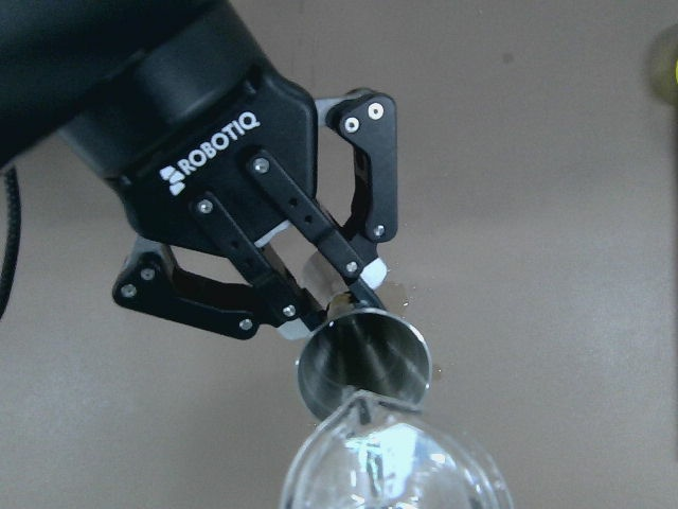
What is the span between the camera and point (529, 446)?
1.250 ft

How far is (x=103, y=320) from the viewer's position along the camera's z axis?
0.37m

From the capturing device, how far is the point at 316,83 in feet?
1.16

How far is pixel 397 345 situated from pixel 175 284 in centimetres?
9.0

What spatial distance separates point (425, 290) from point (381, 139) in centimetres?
20.3

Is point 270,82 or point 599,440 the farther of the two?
point 599,440

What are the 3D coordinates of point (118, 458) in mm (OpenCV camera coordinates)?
(-171, 158, 377)

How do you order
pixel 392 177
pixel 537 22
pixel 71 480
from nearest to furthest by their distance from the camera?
pixel 392 177 → pixel 537 22 → pixel 71 480

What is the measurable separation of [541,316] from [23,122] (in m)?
0.35

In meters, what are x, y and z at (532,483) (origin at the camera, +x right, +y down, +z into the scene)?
(0.151, 0.181, 0.384)

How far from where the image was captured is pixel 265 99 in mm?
170

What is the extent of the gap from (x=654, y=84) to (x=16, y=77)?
39.8cm

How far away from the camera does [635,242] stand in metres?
0.37

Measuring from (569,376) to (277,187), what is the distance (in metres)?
0.30

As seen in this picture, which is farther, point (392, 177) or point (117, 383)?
point (117, 383)

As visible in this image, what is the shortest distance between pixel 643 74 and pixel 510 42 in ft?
0.33

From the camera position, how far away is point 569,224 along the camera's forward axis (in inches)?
14.35

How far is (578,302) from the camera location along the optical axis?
14.58 inches

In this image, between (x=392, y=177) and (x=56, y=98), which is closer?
(x=56, y=98)

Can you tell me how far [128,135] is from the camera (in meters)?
0.15

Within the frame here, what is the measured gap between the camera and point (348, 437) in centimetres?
12.2

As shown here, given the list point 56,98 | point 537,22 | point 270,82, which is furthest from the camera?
point 537,22

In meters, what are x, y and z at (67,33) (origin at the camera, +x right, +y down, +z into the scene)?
(-0.060, -0.048, 0.107)
